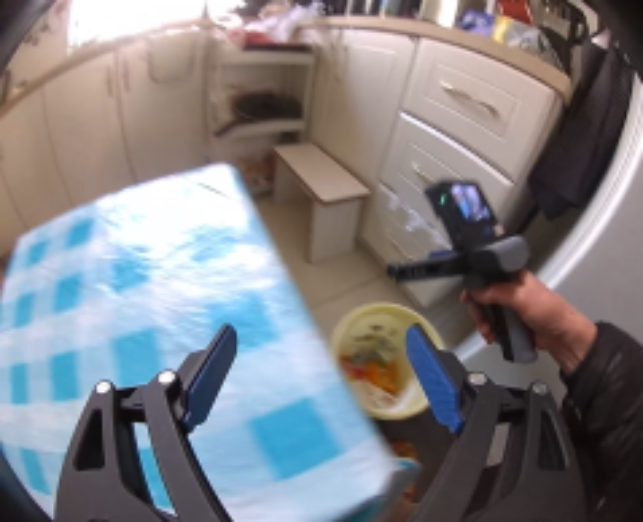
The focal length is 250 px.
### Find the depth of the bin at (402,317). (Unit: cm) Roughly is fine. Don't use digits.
forty-six centimetres

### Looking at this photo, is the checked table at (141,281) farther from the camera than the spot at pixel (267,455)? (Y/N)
Y

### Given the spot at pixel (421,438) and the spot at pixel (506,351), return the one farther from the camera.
the spot at pixel (421,438)

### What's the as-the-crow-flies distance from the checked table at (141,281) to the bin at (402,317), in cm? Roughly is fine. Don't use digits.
forty-four centimetres

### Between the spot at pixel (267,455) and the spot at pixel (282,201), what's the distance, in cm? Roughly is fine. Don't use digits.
ninety-five centimetres

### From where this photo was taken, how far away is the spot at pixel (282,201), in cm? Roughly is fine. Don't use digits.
ninety-nine centimetres

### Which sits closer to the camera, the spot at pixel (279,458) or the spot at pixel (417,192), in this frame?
the spot at pixel (279,458)

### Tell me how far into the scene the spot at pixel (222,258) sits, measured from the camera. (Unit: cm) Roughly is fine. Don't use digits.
twenty-five centimetres

